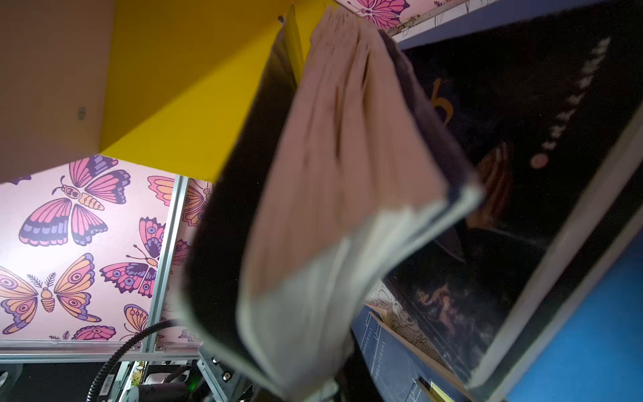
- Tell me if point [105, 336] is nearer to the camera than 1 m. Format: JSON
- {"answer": true}
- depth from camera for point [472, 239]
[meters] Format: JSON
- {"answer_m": 0.107}
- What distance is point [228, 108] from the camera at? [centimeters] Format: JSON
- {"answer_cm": 22.4}
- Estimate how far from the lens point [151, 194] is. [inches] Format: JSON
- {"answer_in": 23.2}
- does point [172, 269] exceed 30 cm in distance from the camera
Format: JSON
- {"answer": true}
